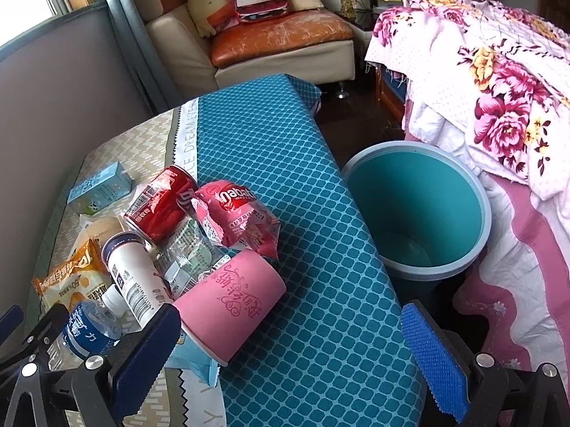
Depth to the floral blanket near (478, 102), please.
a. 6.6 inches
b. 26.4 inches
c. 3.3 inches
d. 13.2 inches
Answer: d
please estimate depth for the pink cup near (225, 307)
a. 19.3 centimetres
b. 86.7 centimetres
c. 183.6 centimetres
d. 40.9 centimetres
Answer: a
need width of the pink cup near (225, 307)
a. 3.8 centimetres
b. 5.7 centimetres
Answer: b
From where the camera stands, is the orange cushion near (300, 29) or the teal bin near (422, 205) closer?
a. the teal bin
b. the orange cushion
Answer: a
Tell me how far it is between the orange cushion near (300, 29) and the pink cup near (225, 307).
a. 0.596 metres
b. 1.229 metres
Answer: b
